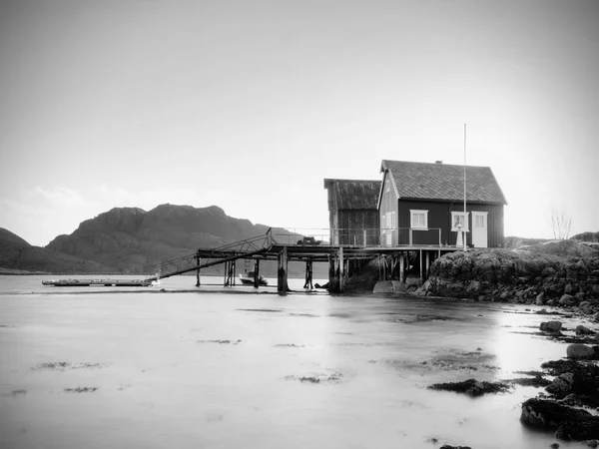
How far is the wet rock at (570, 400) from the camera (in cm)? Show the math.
Opposite edges: (560, 399), (583, 405)
Actual size ~ 38.2 cm
Size in pixels = sqrt((583 - 560)**2 + (405 - 399)**2) = 24 px
Focal length ~ 530 px
Distance = focal length * actual size / size in pixels = 530 * 38.2 / 24 = 843.6 cm
